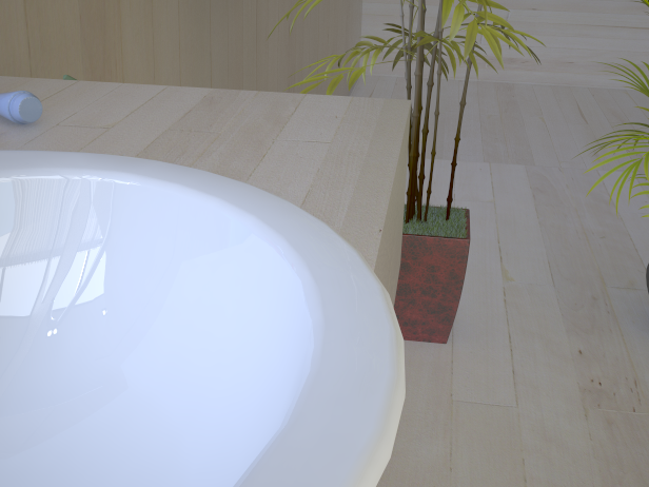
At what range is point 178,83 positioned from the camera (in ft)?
6.53

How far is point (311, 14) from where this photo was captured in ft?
12.6

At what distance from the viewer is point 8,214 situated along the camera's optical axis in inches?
25.1

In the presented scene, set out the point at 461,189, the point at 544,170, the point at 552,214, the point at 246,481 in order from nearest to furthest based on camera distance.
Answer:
the point at 246,481 < the point at 552,214 < the point at 461,189 < the point at 544,170

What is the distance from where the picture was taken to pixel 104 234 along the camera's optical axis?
0.64m

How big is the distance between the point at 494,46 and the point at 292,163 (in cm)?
113

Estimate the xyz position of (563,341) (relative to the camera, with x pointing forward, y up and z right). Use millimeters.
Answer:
(2142, -222, 544)

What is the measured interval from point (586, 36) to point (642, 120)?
3.09 ft

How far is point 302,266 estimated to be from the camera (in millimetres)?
500

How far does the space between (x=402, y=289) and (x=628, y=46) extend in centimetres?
447

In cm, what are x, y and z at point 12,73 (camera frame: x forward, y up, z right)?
(122, 22, -41)

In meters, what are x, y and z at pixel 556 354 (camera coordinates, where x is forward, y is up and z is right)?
(2.08, -0.25, 0.51)

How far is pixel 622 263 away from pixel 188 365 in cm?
222

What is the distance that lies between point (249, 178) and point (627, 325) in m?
1.75

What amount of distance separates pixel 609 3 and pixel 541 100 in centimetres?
82

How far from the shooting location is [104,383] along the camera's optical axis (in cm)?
60

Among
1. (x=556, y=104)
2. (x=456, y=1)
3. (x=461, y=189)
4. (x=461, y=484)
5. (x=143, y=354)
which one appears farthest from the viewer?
(x=456, y=1)

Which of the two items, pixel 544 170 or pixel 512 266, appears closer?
pixel 512 266

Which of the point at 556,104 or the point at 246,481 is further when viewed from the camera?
the point at 556,104

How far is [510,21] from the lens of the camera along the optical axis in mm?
5969

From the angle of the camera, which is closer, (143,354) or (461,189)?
(143,354)

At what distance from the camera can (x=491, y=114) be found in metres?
5.28

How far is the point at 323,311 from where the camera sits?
45cm
